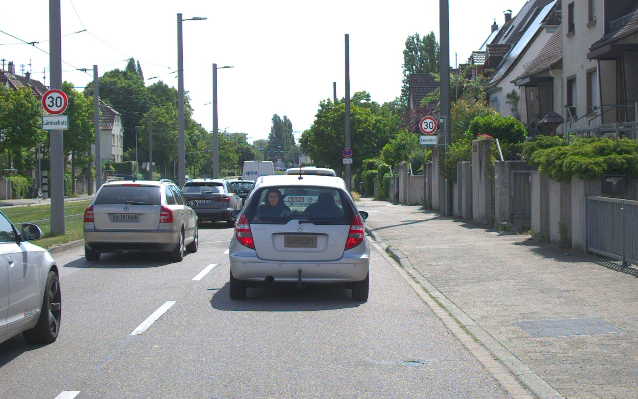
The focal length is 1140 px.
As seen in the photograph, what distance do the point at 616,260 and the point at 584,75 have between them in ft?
73.5

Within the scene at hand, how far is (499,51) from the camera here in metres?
63.9

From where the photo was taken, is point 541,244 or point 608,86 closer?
point 541,244

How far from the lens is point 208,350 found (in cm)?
1004

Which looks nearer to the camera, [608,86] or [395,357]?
[395,357]

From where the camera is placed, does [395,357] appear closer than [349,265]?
Yes

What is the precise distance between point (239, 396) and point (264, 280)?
5519 mm

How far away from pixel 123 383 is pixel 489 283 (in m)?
8.58

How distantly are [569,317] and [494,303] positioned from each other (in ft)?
5.81

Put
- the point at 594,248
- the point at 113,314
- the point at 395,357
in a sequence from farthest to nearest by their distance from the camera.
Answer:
the point at 594,248 → the point at 113,314 → the point at 395,357

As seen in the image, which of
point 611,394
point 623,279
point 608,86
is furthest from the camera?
point 608,86

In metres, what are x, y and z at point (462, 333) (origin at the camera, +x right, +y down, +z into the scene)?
(1.46, 1.37, 11.39)

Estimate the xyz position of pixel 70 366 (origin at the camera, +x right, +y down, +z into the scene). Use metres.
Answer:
(-2.01, 1.38, 9.29)

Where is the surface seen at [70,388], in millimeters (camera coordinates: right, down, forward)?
(-1799, 1404, 8332)

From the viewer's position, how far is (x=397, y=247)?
2380 cm

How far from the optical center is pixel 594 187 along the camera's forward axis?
19921 mm

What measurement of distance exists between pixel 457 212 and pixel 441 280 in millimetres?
21624

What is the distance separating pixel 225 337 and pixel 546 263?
945 centimetres

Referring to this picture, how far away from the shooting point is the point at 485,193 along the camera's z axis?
33417mm

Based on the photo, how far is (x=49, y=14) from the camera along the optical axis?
2576 centimetres

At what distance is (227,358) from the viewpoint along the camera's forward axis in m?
9.68

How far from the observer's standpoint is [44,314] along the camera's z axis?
32.1 feet

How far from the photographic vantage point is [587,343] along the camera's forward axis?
1034 centimetres
